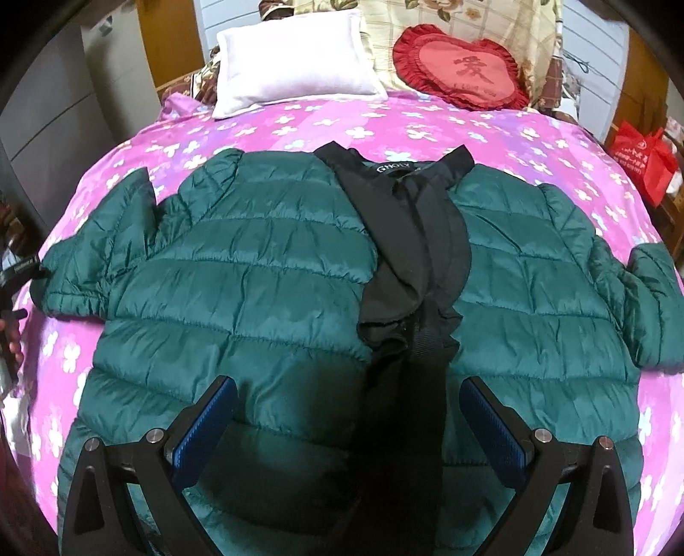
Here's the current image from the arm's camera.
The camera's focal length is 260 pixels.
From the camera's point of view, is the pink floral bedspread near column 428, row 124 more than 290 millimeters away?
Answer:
Yes
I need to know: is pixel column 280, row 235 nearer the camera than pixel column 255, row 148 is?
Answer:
Yes
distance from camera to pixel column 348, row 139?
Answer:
About 329 millimeters
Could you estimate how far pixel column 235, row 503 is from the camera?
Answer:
About 91 millimeters
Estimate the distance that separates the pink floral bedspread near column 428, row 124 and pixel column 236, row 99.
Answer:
About 442 millimeters
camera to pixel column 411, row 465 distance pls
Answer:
About 102 millimeters
